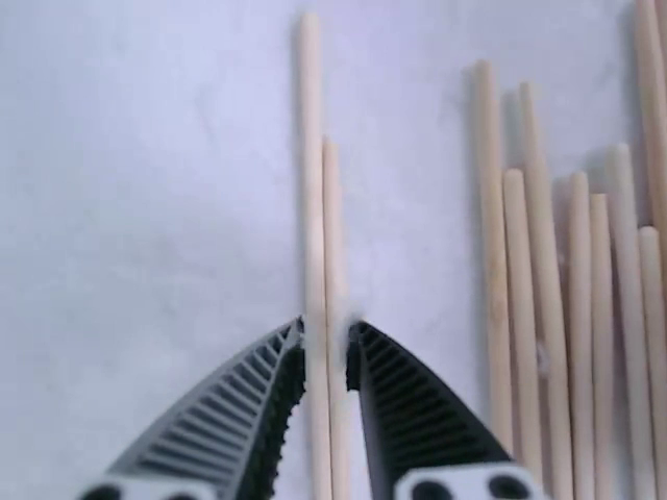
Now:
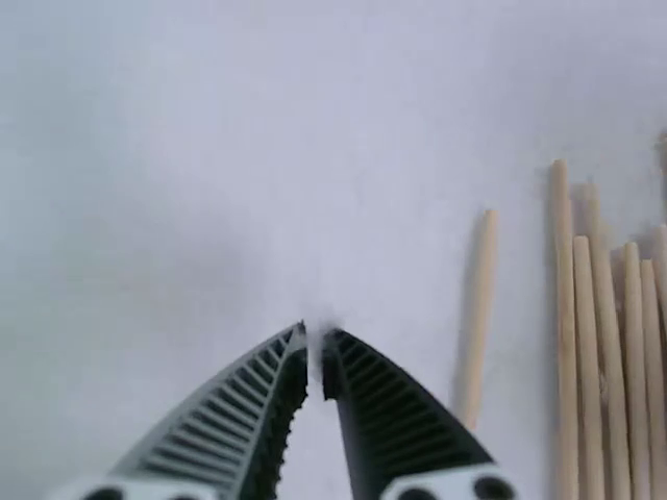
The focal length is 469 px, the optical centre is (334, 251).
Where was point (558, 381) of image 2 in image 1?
[483, 359]
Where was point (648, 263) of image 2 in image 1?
[600, 198]
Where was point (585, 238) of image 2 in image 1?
[518, 172]
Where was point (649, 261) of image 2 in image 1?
[602, 197]
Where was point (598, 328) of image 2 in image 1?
[535, 288]
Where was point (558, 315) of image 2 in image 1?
[482, 277]
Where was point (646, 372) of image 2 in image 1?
[594, 338]
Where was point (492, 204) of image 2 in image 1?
[393, 133]
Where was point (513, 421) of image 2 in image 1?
hidden
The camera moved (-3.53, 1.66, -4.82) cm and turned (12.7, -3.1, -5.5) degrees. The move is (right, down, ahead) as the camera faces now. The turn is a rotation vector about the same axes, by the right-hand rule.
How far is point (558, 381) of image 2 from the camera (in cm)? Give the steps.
Match in image 1: (483, 359)
Lens distortion: small
Corrected for the turn = (483, 359) rotated by (-12.7, 3.1, 5.5) degrees = (508, 497)
Parallax in y = 497 - 381 = 116 px
Pixels from centre = 497 - 251 = 246 px
Depth = (focal length * move down - pixels from centre * move ahead) / parallax = (469 * 1.66 - 246 * (-4.82)) / 116 = (778.54 - (-1185.72)) / 116 = 1964.26 / 116 = 16.9 cm
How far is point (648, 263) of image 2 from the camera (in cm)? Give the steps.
Match in image 1: (600, 198)
Lens distortion: small
Corrected for the turn = (600, 198) rotated by (-12.7, 3.1, 5.5) degrees = (635, 330)
Parallax in y = 330 - 263 = 67 px
Pixels from centre = 330 - 251 = 79 px
Depth = (focal length * move down - pixels from centre * move ahead) / parallax = (469 * 1.66 - 79 * (-4.82)) / 67 = (778.54 - (-380.78)) / 67 = 1159.32 / 67 = 17.3 cm
